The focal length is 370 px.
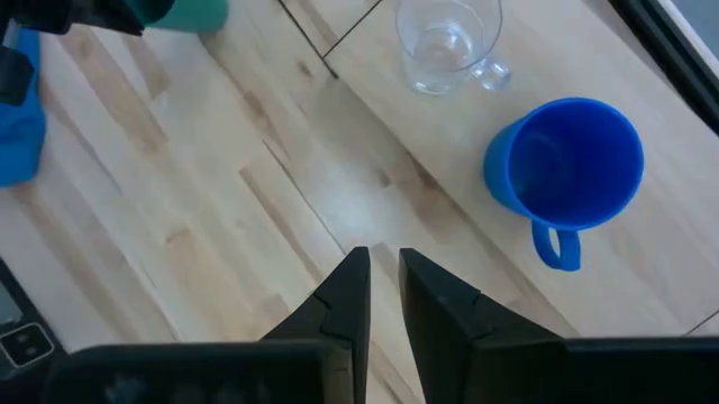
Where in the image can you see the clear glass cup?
(447, 45)

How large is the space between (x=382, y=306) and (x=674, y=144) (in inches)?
12.13

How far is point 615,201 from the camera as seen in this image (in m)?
0.241

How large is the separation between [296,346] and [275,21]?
42.3 cm

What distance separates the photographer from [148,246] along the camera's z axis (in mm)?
428

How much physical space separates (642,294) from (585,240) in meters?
0.068

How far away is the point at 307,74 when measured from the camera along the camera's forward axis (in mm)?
393

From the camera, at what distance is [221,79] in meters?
0.405

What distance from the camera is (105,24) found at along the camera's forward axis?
0.914ft

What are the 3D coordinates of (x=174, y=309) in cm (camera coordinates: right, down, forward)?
(-21.7, 12.7, 42.9)

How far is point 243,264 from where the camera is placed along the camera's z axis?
41.5cm

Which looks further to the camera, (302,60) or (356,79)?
(302,60)

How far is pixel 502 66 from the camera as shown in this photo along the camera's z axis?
32.2 centimetres

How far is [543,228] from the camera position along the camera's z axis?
0.981 ft

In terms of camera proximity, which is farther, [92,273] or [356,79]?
[92,273]

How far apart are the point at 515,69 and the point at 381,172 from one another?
0.521 ft

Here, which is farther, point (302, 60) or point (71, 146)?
point (71, 146)

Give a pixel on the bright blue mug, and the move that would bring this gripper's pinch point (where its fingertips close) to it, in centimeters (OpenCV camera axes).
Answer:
(565, 157), offset (16.8, -5.7, 20.2)

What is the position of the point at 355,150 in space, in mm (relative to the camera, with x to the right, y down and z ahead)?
(-3, -55, 391)
